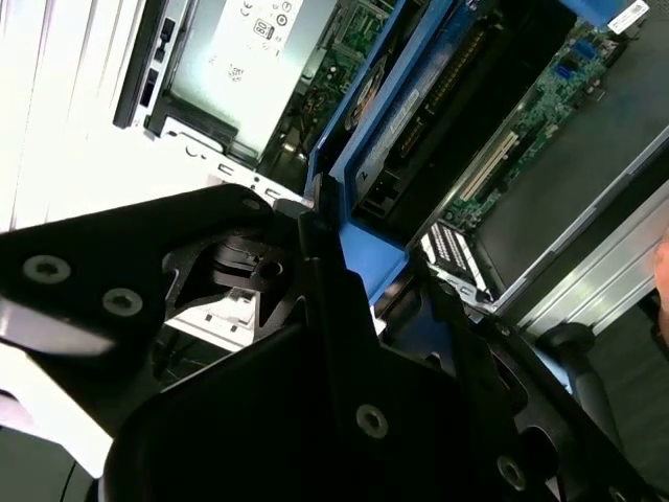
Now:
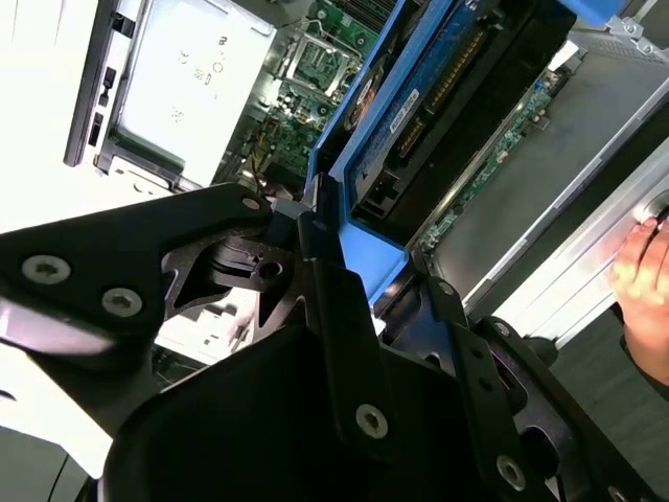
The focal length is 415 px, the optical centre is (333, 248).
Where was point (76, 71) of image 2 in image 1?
[134, 22]
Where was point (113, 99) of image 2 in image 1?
[169, 55]
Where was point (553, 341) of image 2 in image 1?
[590, 327]
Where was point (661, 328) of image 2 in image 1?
out of view
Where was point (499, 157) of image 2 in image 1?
[548, 131]
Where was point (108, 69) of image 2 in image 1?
[166, 20]
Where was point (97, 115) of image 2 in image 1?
[152, 72]
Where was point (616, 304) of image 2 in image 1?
[654, 290]
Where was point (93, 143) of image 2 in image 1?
[145, 103]
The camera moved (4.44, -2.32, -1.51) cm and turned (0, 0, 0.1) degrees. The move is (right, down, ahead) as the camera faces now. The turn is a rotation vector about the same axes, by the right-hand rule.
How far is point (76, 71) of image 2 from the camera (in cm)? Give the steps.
Match in image 1: (134, 22)
Lens distortion: small
Corrected for the turn = (134, 22) rotated by (0, 0, -0.1) degrees = (134, 22)
Disparity in x = 134 - 76 = 58 px
Pixels from centre = 134 - 333 = -199 px
Depth = (focal length × move right - pixels from centre × move ahead) / disparity = (415 × 4.44 - (-199) × (-1.51)) / 58 = (1842.6 - 300.49) / 58 = 1542.11 / 58 = 26.6 cm
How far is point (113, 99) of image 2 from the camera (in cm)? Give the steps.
Match in image 1: (169, 55)
Lens distortion: small
Corrected for the turn = (169, 55) rotated by (0, 0, -0.1) degrees = (169, 55)
Disparity in x = 169 - 113 = 56 px
Pixels from centre = 169 - 333 = -164 px
Depth = (focal length × move right - pixels from centre × move ahead) / disparity = (415 × 4.44 - (-164) × (-1.51)) / 56 = (1842.6 - 247.64) / 56 = 1594.96 / 56 = 28.5 cm
